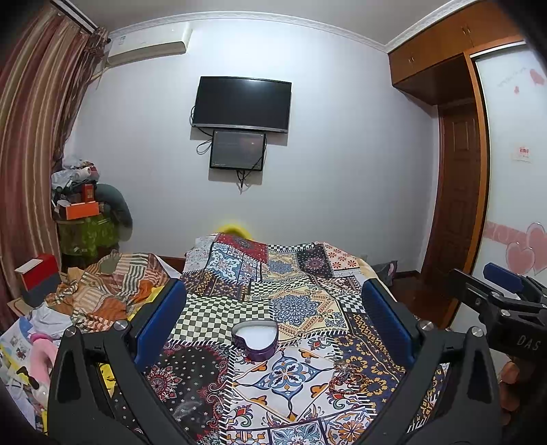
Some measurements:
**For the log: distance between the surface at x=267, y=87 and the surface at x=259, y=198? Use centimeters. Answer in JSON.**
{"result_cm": 88.2}

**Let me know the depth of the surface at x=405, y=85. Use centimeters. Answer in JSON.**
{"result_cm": 144.4}

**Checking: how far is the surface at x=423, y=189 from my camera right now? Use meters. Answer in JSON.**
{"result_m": 1.811}

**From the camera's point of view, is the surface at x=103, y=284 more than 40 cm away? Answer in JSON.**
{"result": true}

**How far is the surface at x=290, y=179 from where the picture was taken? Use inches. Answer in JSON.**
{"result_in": 63.7}

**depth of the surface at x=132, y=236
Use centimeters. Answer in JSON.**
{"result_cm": 152.6}

